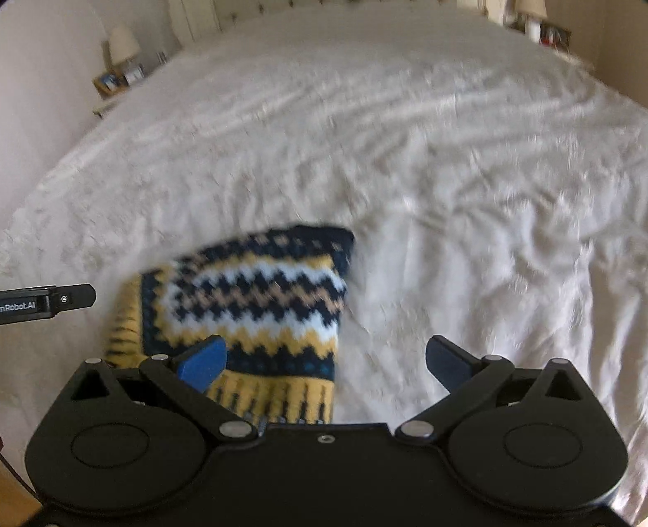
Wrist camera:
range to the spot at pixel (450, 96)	52 cm
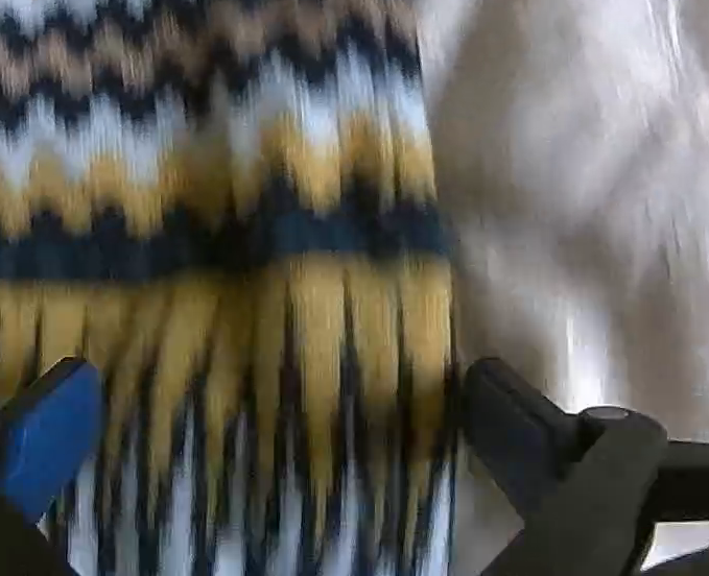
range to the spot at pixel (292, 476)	15 cm
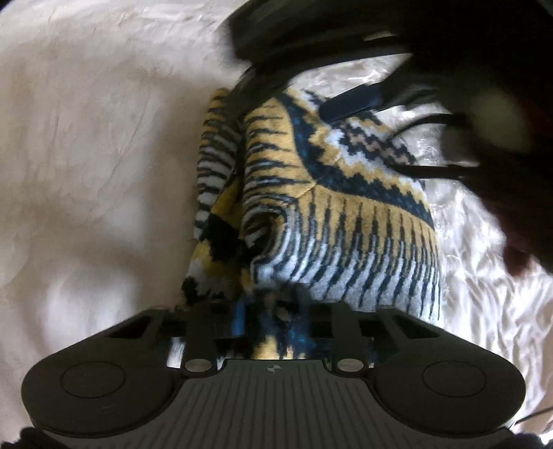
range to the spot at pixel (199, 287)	14 cm
